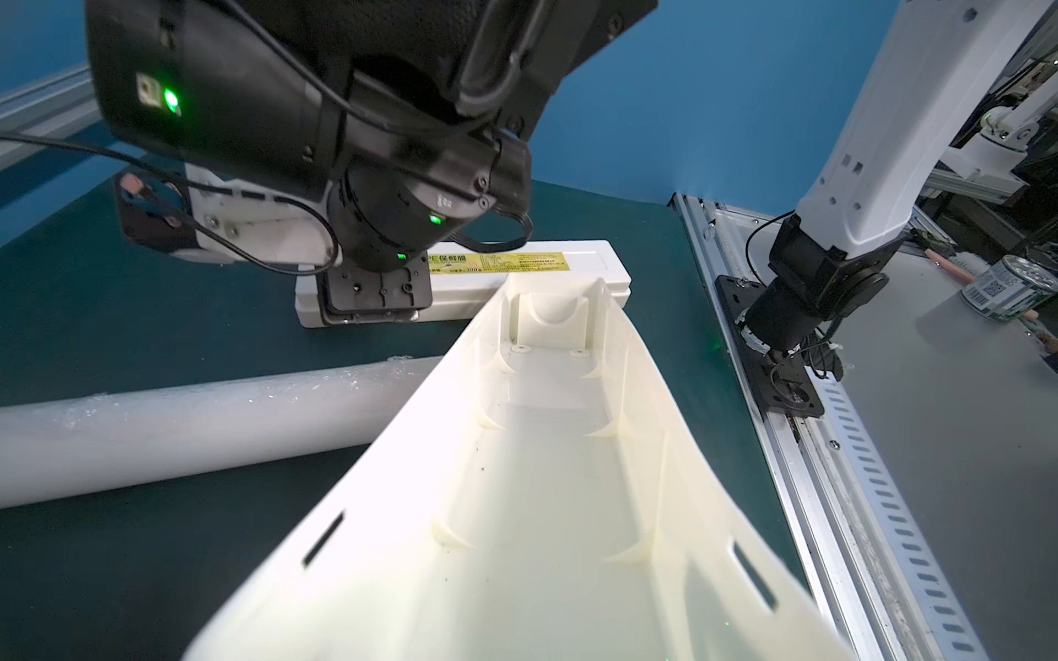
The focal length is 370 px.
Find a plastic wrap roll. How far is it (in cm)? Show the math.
Position in the image: (104, 442)
Opposite edges: (213, 383), (224, 467)
Size in pixels = sqrt((224 - 213)^2 + (467 - 383)^2) = 85 px
Real size: about 4.8 cm
Depth = focal length * real size / size in pixels = 370 * 4.8 / 85 = 20.9 cm
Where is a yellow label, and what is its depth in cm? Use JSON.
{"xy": [523, 263], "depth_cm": 30.0}
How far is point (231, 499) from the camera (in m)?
0.240
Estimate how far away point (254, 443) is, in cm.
22.0
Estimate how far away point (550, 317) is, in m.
0.285
